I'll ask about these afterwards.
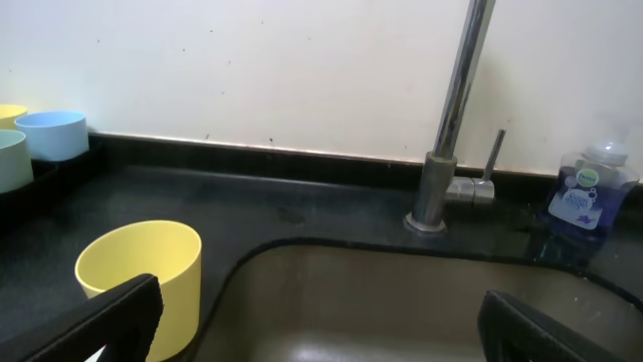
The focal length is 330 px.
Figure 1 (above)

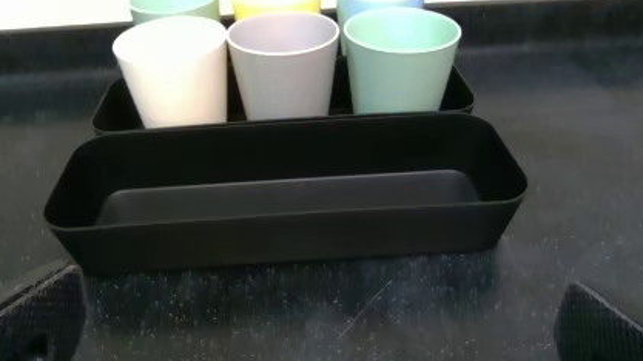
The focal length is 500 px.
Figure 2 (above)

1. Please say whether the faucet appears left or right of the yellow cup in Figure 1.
Right.
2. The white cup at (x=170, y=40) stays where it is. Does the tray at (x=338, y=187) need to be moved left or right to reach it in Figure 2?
Left.
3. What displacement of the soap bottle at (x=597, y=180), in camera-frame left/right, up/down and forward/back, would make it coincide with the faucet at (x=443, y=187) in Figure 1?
Left 196 millimetres, down 9 millimetres and back 13 millimetres.
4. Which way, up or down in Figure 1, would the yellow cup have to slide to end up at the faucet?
Up.
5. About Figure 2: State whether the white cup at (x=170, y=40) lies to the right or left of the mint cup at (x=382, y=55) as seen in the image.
Left.
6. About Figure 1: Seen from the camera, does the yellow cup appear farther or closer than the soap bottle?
Closer.
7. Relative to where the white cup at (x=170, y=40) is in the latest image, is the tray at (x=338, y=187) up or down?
Down.
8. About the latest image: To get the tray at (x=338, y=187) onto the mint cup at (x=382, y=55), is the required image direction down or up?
Up.
